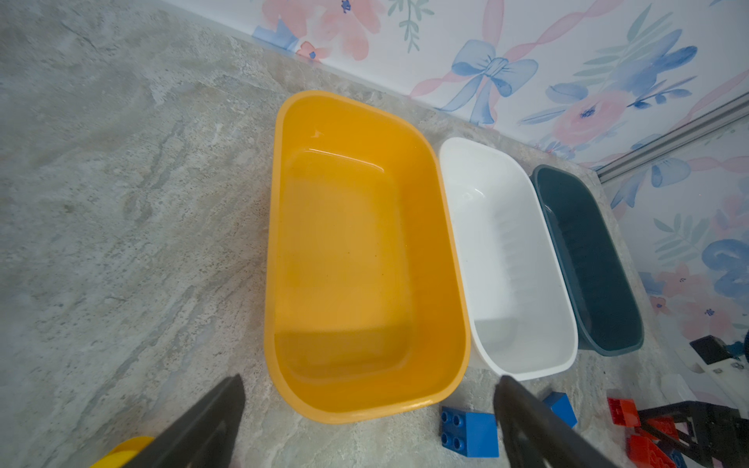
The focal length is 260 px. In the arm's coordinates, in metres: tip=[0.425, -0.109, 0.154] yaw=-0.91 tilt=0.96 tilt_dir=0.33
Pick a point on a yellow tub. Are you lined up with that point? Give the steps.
Yellow tub: pixel (368, 338)
Going straight down, the gripper lands at: (293, 378)
Offset right in the image ~ 0.066 m
Offset up in the image ~ 0.030 m
Image right, in the arm's axes = (cos(yaw), sin(yaw)) = (cos(-0.91), sin(-0.91)) = (0.614, -0.790)
Image up, in the arm's axes = (-sin(yaw), cos(yaw)) = (0.790, 0.614)
Move = offset right * image right + offset up * image up = 0.066 * (0.614, -0.790) + 0.030 * (0.790, 0.614) = (0.064, -0.034) m
New position = tip + move = (0.425, -0.109) + (0.064, -0.034) = (0.489, -0.143) m
Length of the move = sqrt(0.064**2 + (-0.034)**2) = 0.072 m
Lined up (within 0.02 m)? 0.072 >= 0.02, so no
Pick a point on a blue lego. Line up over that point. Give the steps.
Blue lego: pixel (558, 402)
Going straight down, the gripper lands at: (293, 378)
Offset right in the image ~ 0.313 m
Offset up in the image ~ -0.032 m
Image right, in the arm's axes = (cos(yaw), sin(yaw)) = (cos(-0.91), sin(-0.91)) = (0.614, -0.790)
Image up, in the arm's axes = (-sin(yaw), cos(yaw)) = (0.790, 0.614)
Move = offset right * image right + offset up * image up = 0.313 * (0.614, -0.790) + (-0.032) * (0.790, 0.614) = (0.167, -0.267) m
New position = tip + move = (0.425, -0.109) + (0.167, -0.267) = (0.592, -0.376) m
Length of the move = sqrt(0.167**2 + (-0.267)**2) = 0.315 m
Lined up to begin with (within 0.02 m)? 0.315 >= 0.02, so no
